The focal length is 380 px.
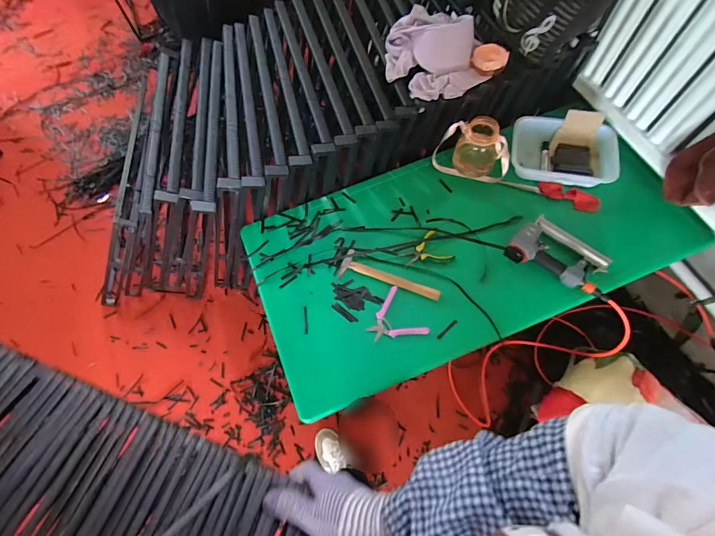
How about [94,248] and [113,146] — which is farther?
[113,146]

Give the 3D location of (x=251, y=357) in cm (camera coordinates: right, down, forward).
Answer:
(-39.3, 33.3, 141.0)

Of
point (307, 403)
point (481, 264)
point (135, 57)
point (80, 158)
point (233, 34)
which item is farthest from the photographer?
point (135, 57)

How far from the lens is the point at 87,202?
169.7 centimetres

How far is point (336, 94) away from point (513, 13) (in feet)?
1.660

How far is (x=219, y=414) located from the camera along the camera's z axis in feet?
4.354

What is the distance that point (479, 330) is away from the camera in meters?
0.938

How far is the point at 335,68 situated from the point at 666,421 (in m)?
1.109

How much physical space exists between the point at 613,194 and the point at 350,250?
2.381 ft

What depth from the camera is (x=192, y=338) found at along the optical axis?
144.5cm

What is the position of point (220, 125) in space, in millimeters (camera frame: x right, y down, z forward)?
(-398, -414, 1099)

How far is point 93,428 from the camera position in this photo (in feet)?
1.290

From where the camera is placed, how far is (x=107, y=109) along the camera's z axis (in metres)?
1.898

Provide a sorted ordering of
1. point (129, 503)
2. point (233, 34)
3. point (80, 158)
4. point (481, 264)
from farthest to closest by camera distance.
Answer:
point (80, 158), point (233, 34), point (481, 264), point (129, 503)

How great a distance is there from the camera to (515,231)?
97.1cm

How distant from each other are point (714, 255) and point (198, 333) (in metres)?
1.652

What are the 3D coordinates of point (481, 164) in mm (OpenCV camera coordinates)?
(351, -292, 1072)

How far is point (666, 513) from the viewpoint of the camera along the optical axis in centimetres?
22.0

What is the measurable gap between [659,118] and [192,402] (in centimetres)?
165.9

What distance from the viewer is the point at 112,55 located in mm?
2065

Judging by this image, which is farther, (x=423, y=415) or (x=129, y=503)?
(x=423, y=415)
